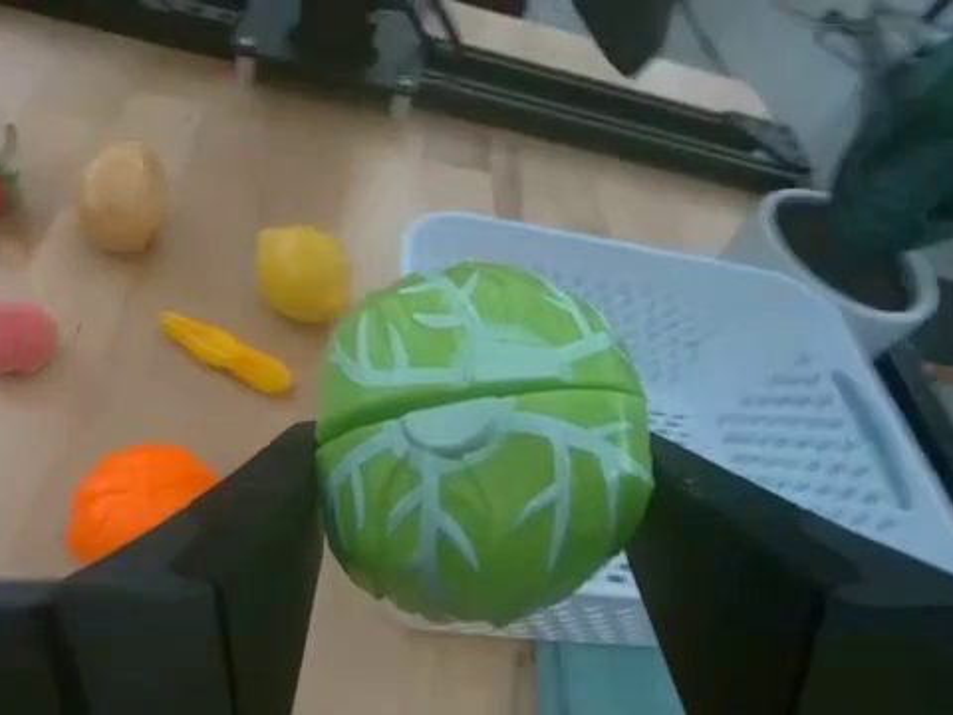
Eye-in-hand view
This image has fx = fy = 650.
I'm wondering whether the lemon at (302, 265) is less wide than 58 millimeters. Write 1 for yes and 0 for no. 1
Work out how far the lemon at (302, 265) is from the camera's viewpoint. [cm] Around 29.7 centimeters.
